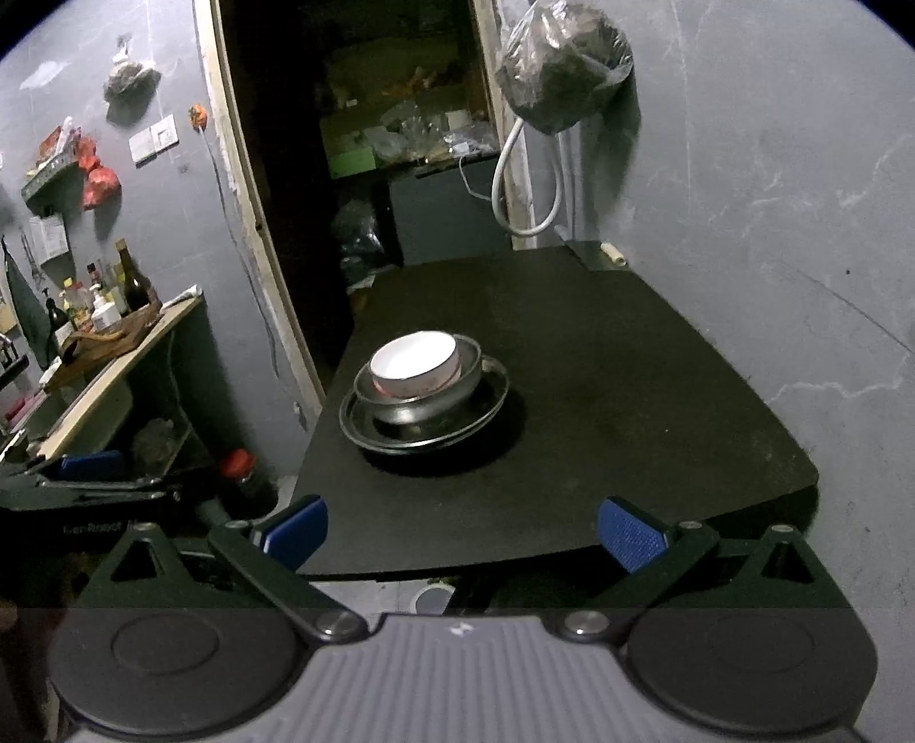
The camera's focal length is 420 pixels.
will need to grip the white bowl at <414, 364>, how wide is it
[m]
roughly 0.081 meters
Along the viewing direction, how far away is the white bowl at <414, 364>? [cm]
Roughly 38.3 centimeters.
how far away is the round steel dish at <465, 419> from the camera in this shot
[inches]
15.0 inches or so.
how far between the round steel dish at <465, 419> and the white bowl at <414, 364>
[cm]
My estimate is 6.7 centimeters.
